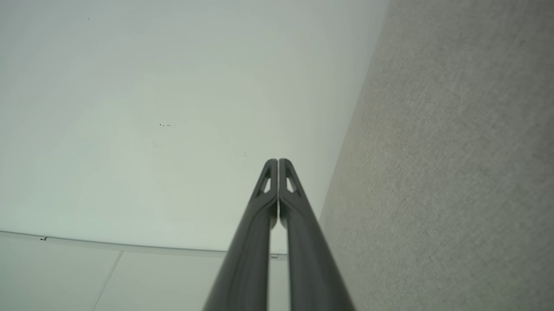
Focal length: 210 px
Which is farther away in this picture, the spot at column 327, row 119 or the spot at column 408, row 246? The spot at column 327, row 119.
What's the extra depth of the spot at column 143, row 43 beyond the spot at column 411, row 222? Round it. My estimate is 0.32 m.
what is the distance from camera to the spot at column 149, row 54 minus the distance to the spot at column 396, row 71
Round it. The spot at column 149, row 54 is 0.29 m farther back.
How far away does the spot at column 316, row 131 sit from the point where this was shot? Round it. 0.64 m, roughly.
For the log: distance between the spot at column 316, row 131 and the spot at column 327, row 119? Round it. About 0.05 m apart.
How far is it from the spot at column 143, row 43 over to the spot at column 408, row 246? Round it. Just about 0.65 m.
